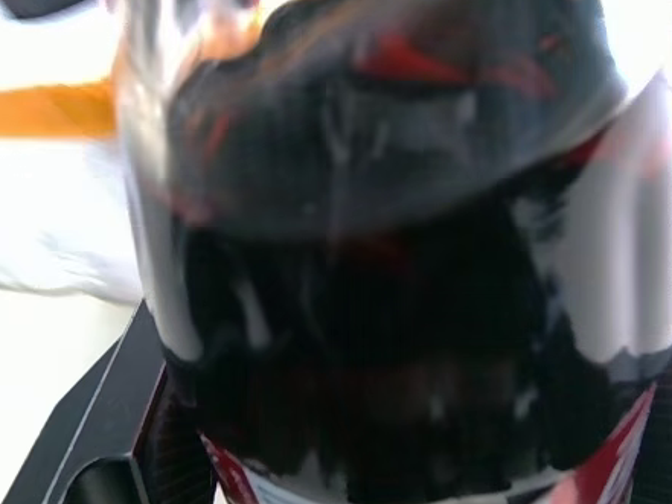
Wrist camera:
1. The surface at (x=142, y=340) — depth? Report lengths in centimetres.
7.0cm
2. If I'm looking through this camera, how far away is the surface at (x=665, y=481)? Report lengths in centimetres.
6.8cm
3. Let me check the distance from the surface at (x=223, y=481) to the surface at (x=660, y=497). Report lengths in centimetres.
4.9cm
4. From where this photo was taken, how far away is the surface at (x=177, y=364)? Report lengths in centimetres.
6.1cm
